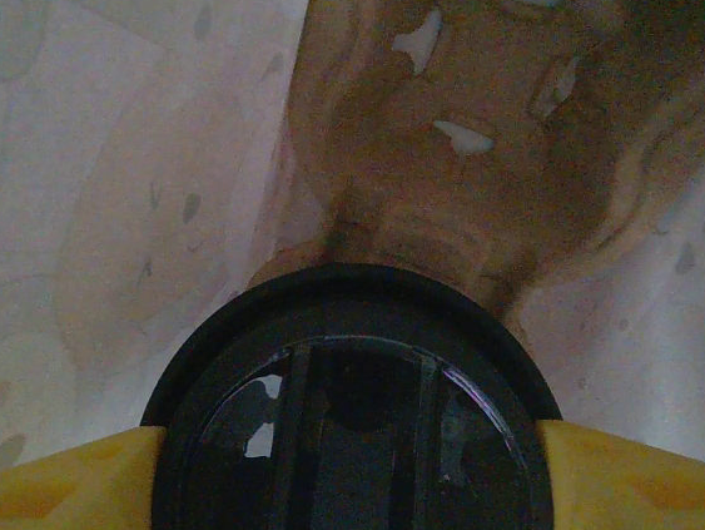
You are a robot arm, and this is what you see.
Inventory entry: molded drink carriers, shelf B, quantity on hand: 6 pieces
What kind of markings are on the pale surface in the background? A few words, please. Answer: Faint blotches and small dark leaf-like marks
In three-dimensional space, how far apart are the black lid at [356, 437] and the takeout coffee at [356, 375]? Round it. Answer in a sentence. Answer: The segment joining the black lid at [356, 437] and the takeout coffee at [356, 375] has a length of 0.01 m.
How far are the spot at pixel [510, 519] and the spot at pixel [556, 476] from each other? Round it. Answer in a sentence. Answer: A string stretched from the spot at pixel [510, 519] to the spot at pixel [556, 476] would measure 0.01 m.
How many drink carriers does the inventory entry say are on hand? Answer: The entry lists 6 pieces on hand.
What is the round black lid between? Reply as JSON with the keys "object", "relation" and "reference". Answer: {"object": "round black lid", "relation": "between", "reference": "two yellow gripper fingers"}
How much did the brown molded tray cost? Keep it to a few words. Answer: Can't tell from the photo
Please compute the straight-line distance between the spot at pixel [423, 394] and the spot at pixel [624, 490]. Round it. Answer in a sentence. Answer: A string stretched from the spot at pixel [423, 394] to the spot at pixel [624, 490] would measure 0.03 m.
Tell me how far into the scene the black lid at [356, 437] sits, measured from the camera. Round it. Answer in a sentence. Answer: The scene depth at the black lid at [356, 437] is 0.08 m.
